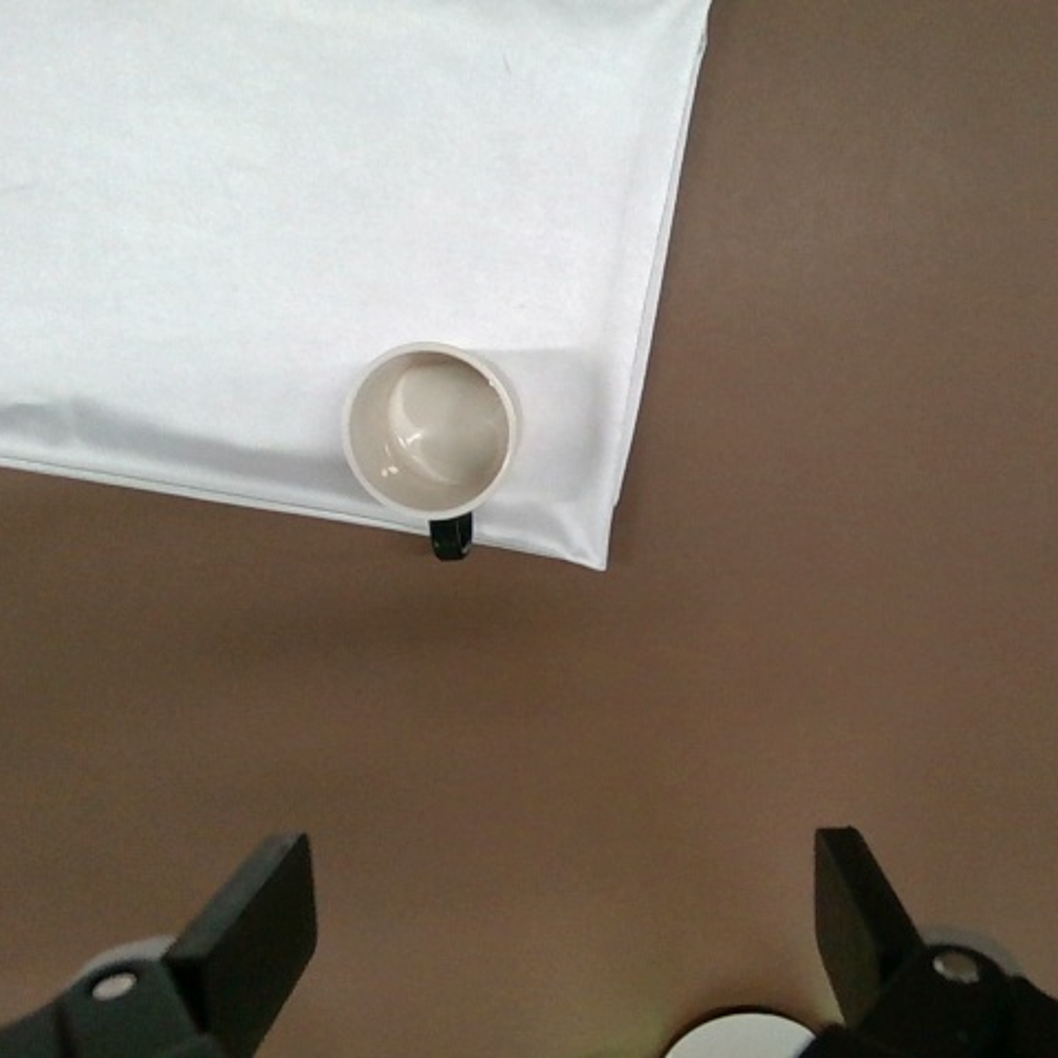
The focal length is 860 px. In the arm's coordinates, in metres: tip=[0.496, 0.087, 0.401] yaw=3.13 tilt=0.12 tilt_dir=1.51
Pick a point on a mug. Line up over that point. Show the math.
Mug: at (428, 417)
Going straight down, the gripper lands at: (602, 482)
Error right in the image ≈ -0.109 m
Error up in the image ≈ 0.043 m
Image right, in the arm's axes = (cos(yaw), sin(yaw)) = (cos(3.13), sin(3.13)) = (-1.000, 0.012)
Image up, in the arm's axes = (-sin(yaw), cos(yaw)) = (-0.012, -1.000)
Move = error right × image right + error up × image up = -0.109 × (-1.000, 0.012) + 0.043 × (-0.012, -1.000) = (0.108, -0.044) m
New position = tip + move = (0.496, 0.087) + (0.108, -0.044) = (0.604, 0.043) m
Distance to move = √(0.108² + (-0.044)²) = 0.117 m
Lined up already (within 0.02 m)? 0.117 ≥ 0.02, so no
